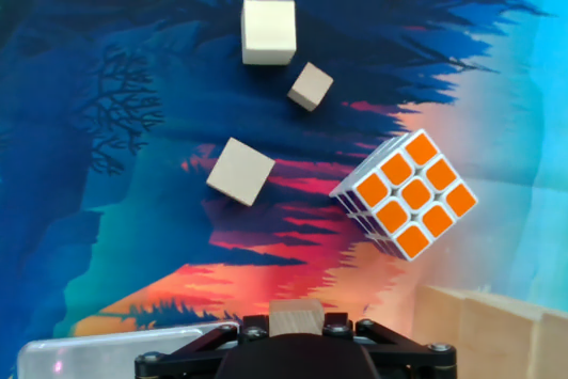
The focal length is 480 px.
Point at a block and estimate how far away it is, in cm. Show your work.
Pixel: (241, 171)
Edges: (228, 195), (252, 149)
Span in pixels = sqrt((252 - 228)^2 + (195 - 149)^2) = 52 px
True span: about 3.0 cm
Depth = focal length * true span / span in pixels = 480 * 3.0 / 52 = 27.7 cm
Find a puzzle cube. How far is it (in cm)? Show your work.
Pixel: (405, 195)
Edges: (364, 231), (446, 159)
Span in pixels = sqrt((446 - 364)^2 + (231 - 159)^2) = 109 px
True span: about 6.5 cm
Depth = focal length * true span / span in pixels = 480 * 6.5 / 109 = 28.6 cm
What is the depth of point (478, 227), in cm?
34.0
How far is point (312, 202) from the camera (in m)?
0.319
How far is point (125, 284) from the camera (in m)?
0.296
